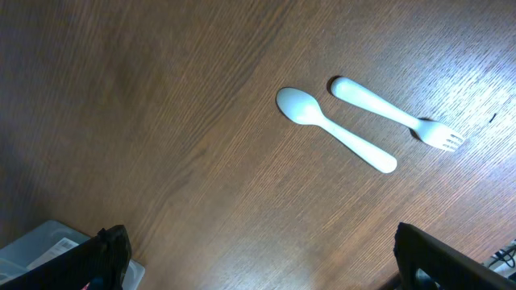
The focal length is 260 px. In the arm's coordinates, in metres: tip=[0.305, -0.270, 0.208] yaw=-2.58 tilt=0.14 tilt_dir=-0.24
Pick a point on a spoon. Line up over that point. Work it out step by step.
Spoon: at (298, 105)
Going straight down, the gripper lands at: (275, 114)
Gap right in the picture ≈ 0.025 m
Gap up in the picture ≈ 0.013 m
Picture right, in the arm's axes = (cos(yaw), sin(yaw)) = (cos(-2.58), sin(-2.58)) = (-0.846, -0.533)
Picture up, in the arm's axes = (-sin(yaw), cos(yaw)) = (0.533, -0.846)
Move = gap right × picture right + gap up × picture up = 0.025 × (-0.846, -0.533) + 0.013 × (0.533, -0.846) = (-0.014, -0.024) m
Goal = tip + move = (0.305, -0.270) + (-0.014, -0.024) = (0.291, -0.294) m
Distance to move = √((-0.014)² + (-0.024)²) = 0.028 m
Already lined up (within 0.02 m)? 0.028 ≥ 0.02, so no
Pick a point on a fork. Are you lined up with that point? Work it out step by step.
Fork: at (436, 134)
Going straight down, the gripper lands at: (275, 114)
Gap right in the picture ≈ 0.172 m
Gap up in the picture ≈ -0.015 m
Picture right, in the arm's axes = (cos(yaw), sin(yaw)) = (cos(-2.58), sin(-2.58)) = (-0.846, -0.533)
Picture up, in the arm's axes = (-sin(yaw), cos(yaw)) = (0.533, -0.846)
Move = gap right × picture right + gap up × picture up = 0.172 × (-0.846, -0.533) + (-0.015) × (0.533, -0.846) = (-0.154, -0.079) m
Goal = tip + move = (0.305, -0.270) + (-0.154, -0.079) = (0.151, -0.349) m
Distance to move = √((-0.154)² + (-0.079)²) = 0.173 m
Lined up (within 0.02 m)? 0.173 ≥ 0.02, so no
